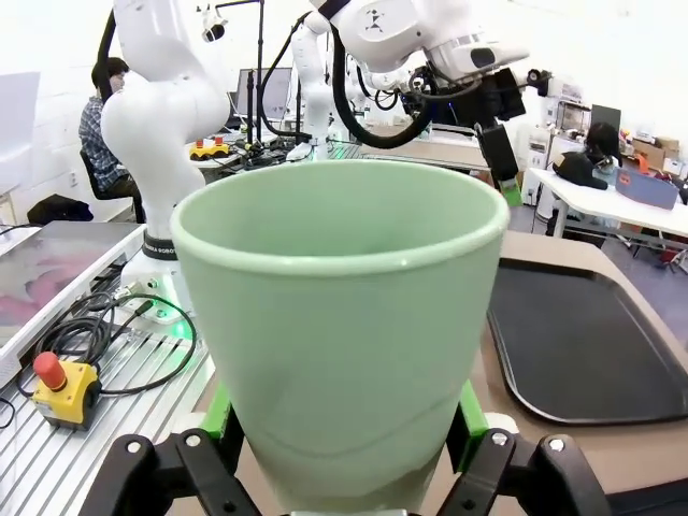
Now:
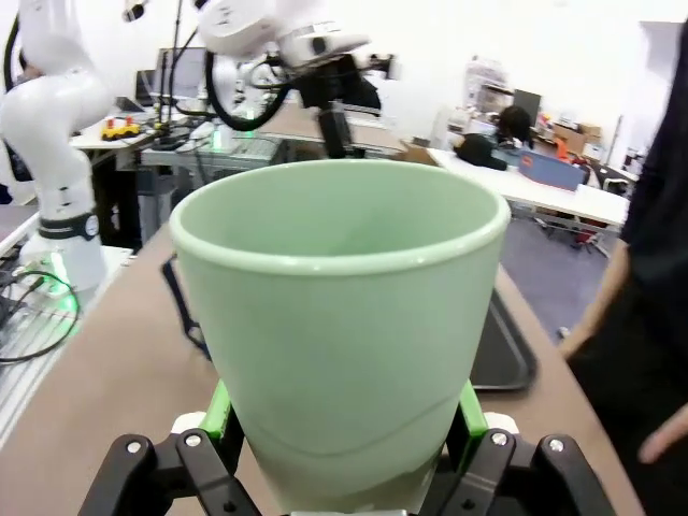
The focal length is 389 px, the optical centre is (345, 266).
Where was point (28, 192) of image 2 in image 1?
[111, 210]
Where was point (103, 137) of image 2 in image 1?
[193, 156]
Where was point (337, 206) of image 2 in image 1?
moved
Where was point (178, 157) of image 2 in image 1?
hidden
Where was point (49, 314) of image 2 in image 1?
[158, 341]
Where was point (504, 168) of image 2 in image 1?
[605, 187]
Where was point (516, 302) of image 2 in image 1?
[659, 327]
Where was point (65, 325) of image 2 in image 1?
[178, 354]
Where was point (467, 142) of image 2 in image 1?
[566, 161]
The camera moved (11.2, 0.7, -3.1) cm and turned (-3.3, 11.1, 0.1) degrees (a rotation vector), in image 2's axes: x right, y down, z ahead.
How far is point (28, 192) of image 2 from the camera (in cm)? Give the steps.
Same point in image 1: (111, 210)
Lens distortion: too large to triangulate
Depth: about 235.1 cm
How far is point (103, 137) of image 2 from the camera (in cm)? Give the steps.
Same point in image 1: (193, 156)
Lens distortion: too large to triangulate
Depth: about 151.0 cm
